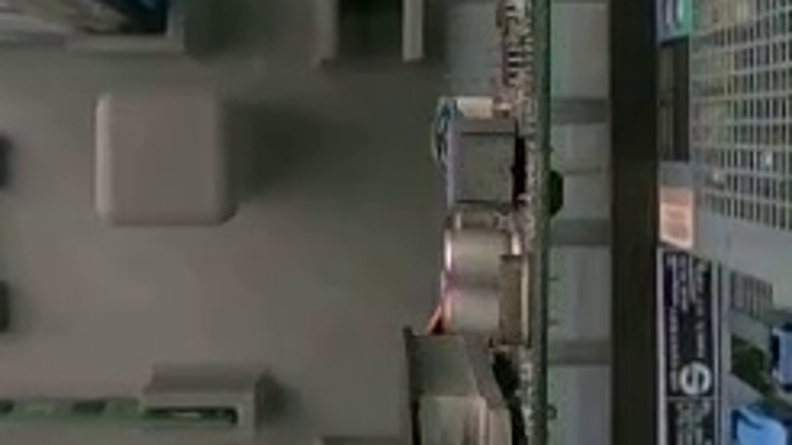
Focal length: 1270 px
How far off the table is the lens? 40.9 cm
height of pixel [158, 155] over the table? 14.1 cm
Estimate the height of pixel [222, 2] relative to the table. 0.0 cm
